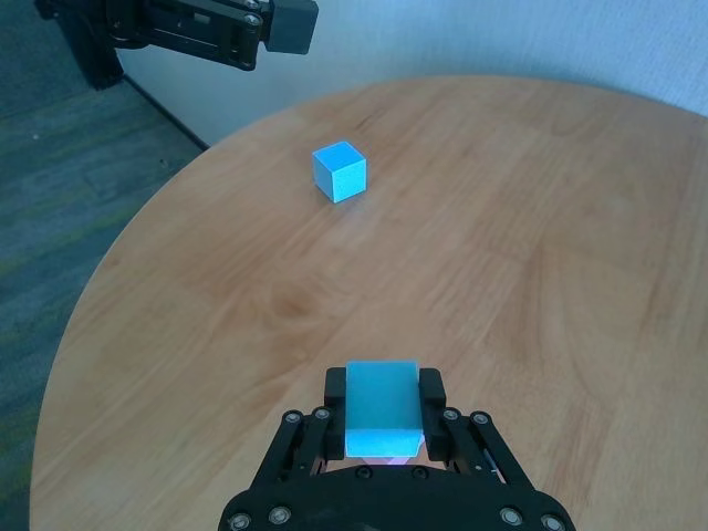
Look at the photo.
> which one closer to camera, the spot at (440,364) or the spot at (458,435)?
The spot at (458,435).
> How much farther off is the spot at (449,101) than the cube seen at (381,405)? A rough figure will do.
Approximately 28cm.
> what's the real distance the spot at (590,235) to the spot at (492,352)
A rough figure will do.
Approximately 13cm.
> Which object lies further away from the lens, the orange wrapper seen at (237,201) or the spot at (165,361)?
No orange wrapper visible.
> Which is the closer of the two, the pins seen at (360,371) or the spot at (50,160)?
No pins visible.
